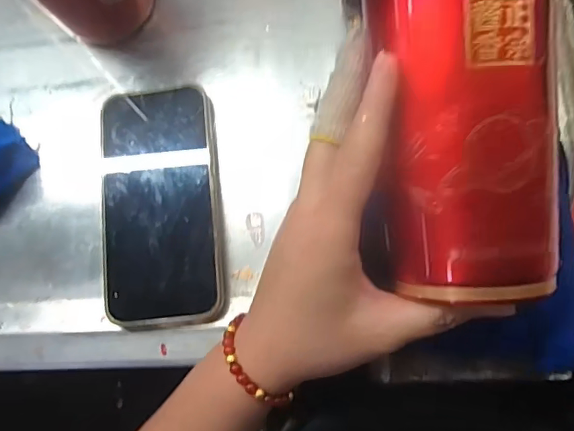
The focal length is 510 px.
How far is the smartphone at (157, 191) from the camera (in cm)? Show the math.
Edge pixels: (155, 91), (168, 327)
Real size parallel to the image plane ≈ 15.6 cm
Size in the image = √((168 - 155)² + (327 - 91)²) = 236 px
Distance from the camera = focal length · real size / size in the image = 510 · 15.6 / 236 = 33.7 cm
